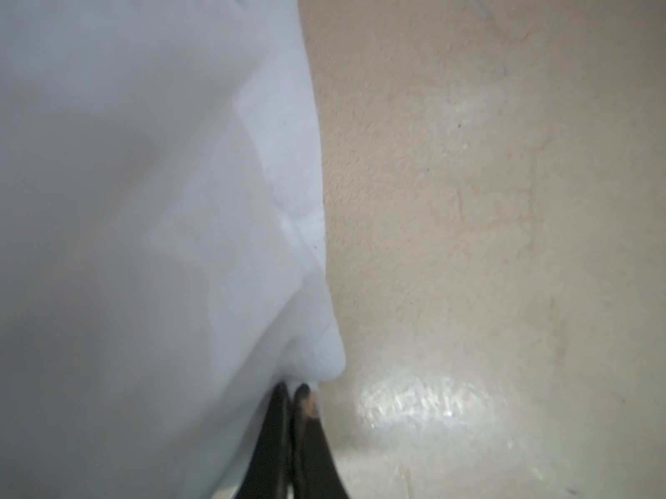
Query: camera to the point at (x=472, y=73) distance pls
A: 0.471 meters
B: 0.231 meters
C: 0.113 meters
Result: C
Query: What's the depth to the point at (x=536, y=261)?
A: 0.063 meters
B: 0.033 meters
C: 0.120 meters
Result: C
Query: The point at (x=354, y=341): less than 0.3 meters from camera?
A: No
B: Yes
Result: B
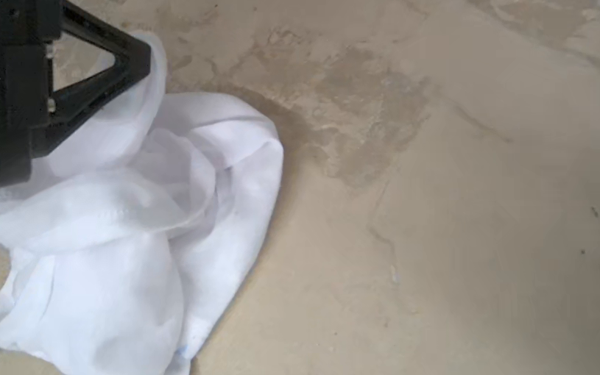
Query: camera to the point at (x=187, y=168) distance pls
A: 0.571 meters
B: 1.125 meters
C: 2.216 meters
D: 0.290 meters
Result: D
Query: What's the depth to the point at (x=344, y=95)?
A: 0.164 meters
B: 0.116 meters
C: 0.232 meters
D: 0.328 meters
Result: D
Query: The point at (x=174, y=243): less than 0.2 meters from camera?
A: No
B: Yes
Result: A
